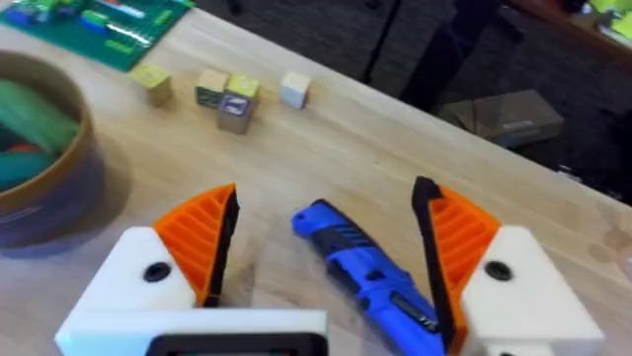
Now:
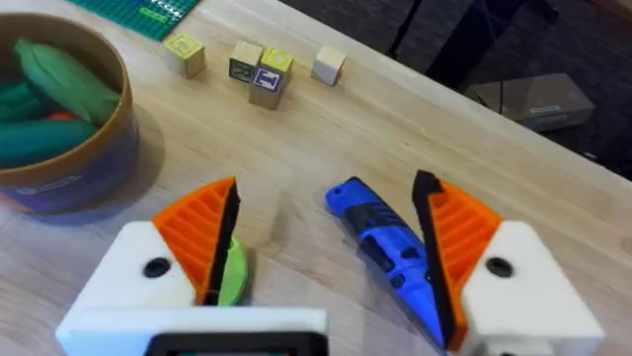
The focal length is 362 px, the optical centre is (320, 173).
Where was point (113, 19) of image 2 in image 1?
[80, 52]
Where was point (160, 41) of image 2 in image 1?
[126, 71]
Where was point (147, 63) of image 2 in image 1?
[115, 94]
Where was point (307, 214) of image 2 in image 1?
[277, 236]
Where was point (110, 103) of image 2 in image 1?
[71, 133]
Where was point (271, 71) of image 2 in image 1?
[237, 97]
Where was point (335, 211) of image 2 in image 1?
[302, 234]
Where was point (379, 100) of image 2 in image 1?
[347, 121]
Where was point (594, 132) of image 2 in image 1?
[566, 144]
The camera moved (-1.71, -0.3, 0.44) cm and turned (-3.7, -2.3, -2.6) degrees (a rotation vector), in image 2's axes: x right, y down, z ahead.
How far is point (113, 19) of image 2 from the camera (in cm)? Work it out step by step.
Match in image 1: (80, 52)
Lens distortion: small
Without the rotation = (80, 52) rotated by (3.7, 2.3, 2.6) degrees = (101, 18)
Disparity in x = 101 - 113 = -12 px
Pixels from centre = 101 - 320 = -219 px
Depth = (focal length * move right - pixels from centre * move ahead) / disparity = (362 * (-1.71) - (-219) * 0.44) / (-12) = (-619.02 - (-96.36)) / (-12) = -522.66 / (-12) = 43.6 cm
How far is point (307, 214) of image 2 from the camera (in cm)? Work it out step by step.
Match in image 1: (277, 236)
Lens distortion: small
Without the rotation = (277, 236) rotated by (3.7, 2.3, 2.6) degrees = (290, 210)
Disparity in x = 290 - 307 = -17 px
Pixels from centre = 290 - 320 = -30 px
Depth = (focal length * move right - pixels from centre * move ahead) / disparity = (362 * (-1.71) - (-30) * 0.44) / (-17) = (-619.02 - (-13.2)) / (-17) = -605.82 / (-17) = 35.6 cm
